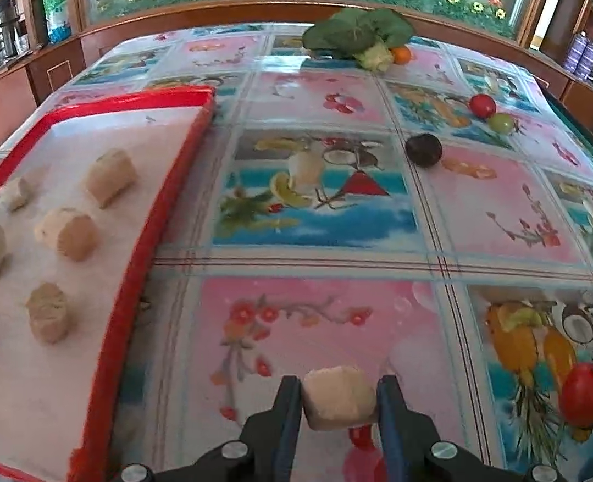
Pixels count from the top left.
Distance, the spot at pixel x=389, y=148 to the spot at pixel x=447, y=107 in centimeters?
14.8

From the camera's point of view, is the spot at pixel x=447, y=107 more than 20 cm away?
Yes

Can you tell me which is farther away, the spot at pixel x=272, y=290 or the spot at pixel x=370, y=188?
spot at pixel x=370, y=188

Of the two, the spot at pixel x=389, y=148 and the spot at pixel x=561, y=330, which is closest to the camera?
spot at pixel x=561, y=330

